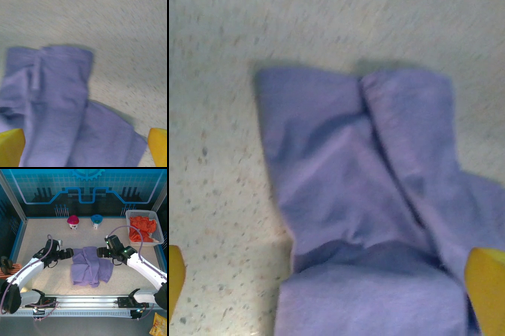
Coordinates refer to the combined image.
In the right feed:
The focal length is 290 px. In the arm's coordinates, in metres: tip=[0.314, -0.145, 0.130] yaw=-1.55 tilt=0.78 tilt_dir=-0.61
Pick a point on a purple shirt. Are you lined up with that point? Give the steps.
Purple shirt: at (379, 223)
Where the gripper would land if lowered straight down: (233, 226)
Offset right in the picture ≈ 0.114 m
Offset up in the picture ≈ -0.001 m
Picture right, in the arm's axes = (cos(yaw), sin(yaw)) = (cos(-1.55), sin(-1.55)) = (0.021, -1.000)
Picture up, in the arm's axes = (-sin(yaw), cos(yaw)) = (1.000, 0.021)
Move = offset right × picture right + offset up × picture up = 0.114 × (0.021, -1.000) + (-0.001) × (1.000, 0.021) = (0.001, -0.114) m
New position = tip + move = (0.314, -0.145) + (0.001, -0.114) = (0.315, -0.259) m
Length of the move = √(0.001² + (-0.114)²) = 0.114 m
Lined up (within 0.02 m)? 0.114 ≥ 0.02, so no
